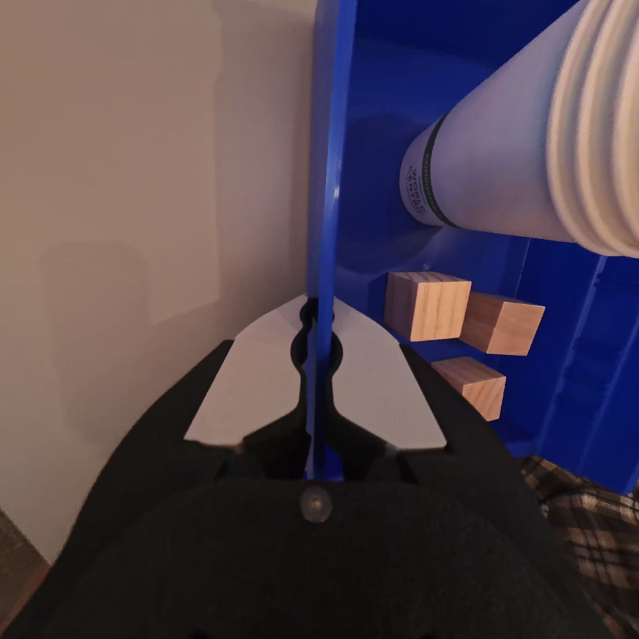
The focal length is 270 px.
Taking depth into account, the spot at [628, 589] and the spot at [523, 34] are 49.7 centimetres apart.
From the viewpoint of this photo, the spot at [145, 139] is 14.1 centimetres away.
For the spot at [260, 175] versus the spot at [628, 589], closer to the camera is the spot at [260, 175].
